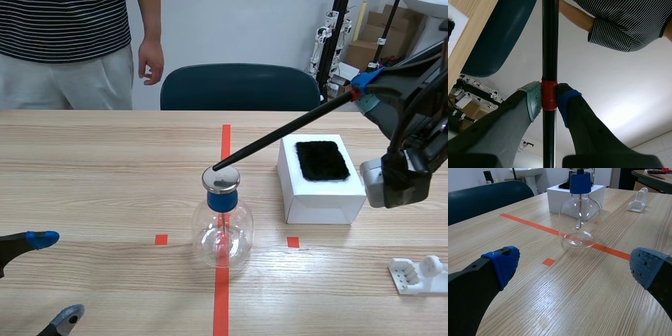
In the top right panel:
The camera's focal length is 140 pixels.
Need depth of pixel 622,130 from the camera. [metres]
About 1.61 metres

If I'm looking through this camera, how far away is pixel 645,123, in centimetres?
About 147 centimetres

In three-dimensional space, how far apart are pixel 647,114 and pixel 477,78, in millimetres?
About 1933 millimetres

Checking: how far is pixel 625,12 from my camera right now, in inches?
About 23 inches

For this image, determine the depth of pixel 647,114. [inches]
About 55 inches

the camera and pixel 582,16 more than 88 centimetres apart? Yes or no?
No

